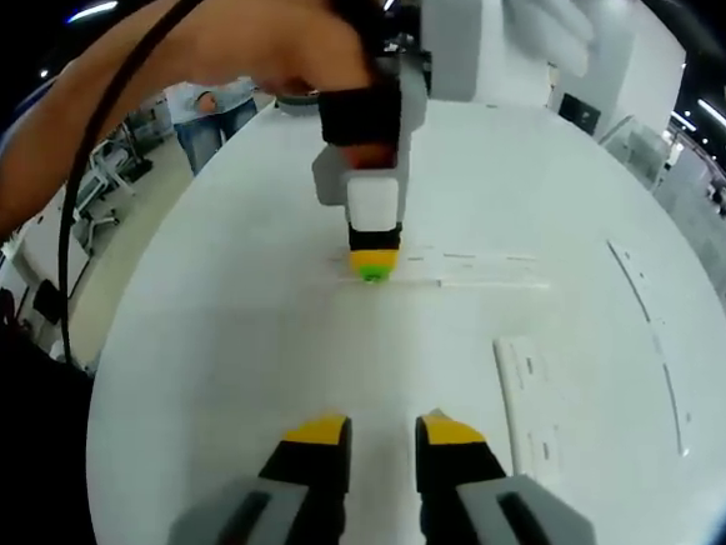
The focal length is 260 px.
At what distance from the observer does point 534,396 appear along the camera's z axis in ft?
0.42

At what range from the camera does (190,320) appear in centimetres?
16.7

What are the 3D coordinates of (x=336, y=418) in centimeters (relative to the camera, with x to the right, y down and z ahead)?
(-1.2, 6.0, 9.6)

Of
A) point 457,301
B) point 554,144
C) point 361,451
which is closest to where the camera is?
point 361,451

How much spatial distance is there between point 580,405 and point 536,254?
5.67 inches

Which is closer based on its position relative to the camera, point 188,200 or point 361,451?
point 361,451

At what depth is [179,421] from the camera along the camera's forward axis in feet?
0.39

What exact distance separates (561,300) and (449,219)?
0.420ft

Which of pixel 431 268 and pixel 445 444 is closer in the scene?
pixel 445 444

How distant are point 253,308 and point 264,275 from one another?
2.9 centimetres

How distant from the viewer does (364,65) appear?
2.33 inches

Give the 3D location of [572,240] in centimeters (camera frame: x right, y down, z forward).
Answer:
(23.6, -4.1, 22.8)

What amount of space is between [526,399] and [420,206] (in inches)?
7.57

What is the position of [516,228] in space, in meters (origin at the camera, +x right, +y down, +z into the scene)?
(0.155, -0.047, 0.232)

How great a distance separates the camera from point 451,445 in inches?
2.92

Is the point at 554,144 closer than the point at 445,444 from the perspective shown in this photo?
No

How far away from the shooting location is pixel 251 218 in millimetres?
239

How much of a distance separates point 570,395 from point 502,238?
0.15 meters

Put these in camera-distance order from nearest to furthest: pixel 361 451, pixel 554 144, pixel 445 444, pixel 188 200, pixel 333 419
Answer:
pixel 445 444, pixel 333 419, pixel 361 451, pixel 188 200, pixel 554 144

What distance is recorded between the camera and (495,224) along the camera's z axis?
0.23 metres

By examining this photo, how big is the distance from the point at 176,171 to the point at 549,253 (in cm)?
312.9

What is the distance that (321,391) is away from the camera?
0.14m

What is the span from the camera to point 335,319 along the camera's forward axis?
170 millimetres
